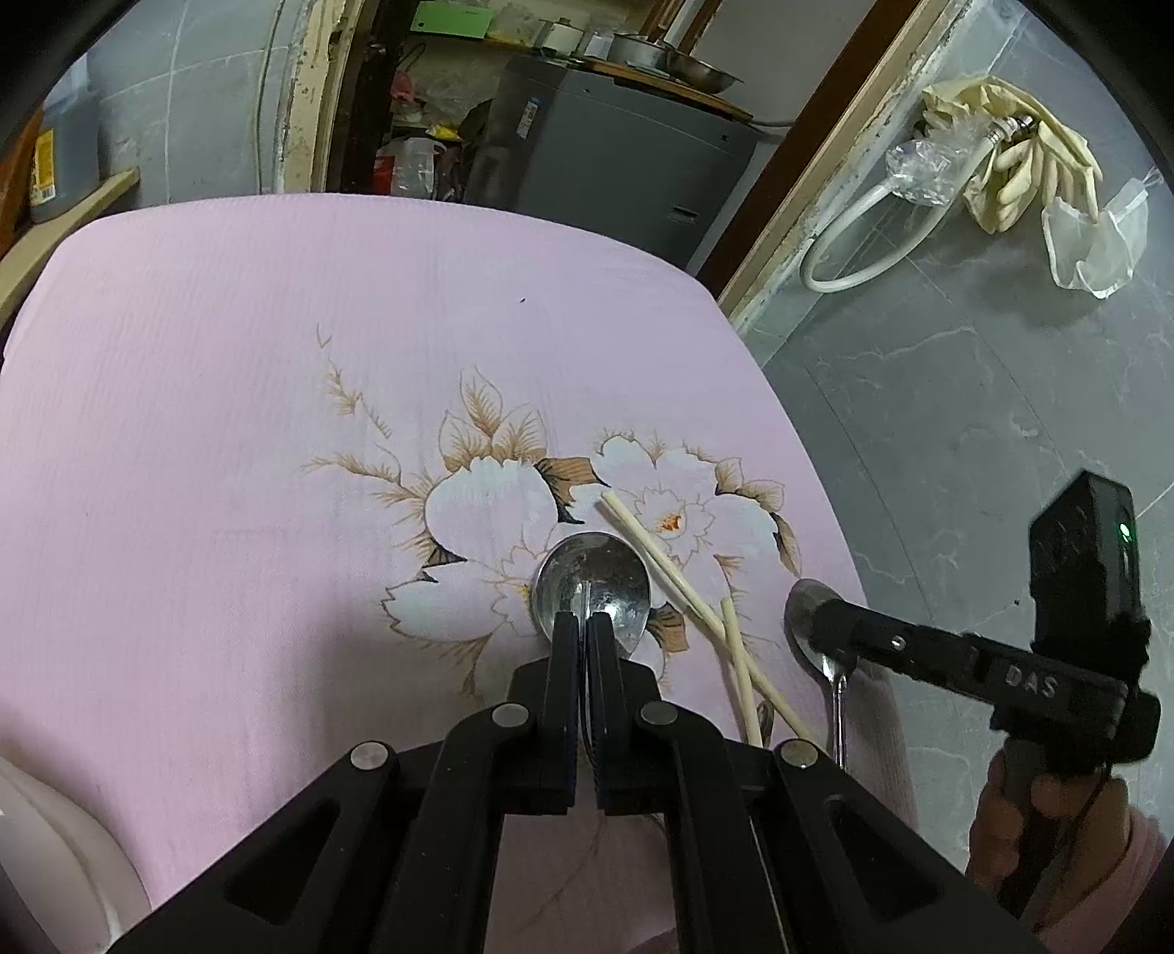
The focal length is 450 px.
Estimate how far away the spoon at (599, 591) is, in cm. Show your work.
Real size ≈ 4.1 cm
Opposite edges: (533, 578), (650, 601)
Size in the image = sqrt((650 - 533)^2 + (601 - 578)^2) = 119 px
Depth = focal length * real size / size in the image = 450 * 4.1 / 119 = 15.5 cm
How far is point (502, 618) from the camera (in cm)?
14.3
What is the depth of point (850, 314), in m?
0.62
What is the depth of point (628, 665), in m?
0.10
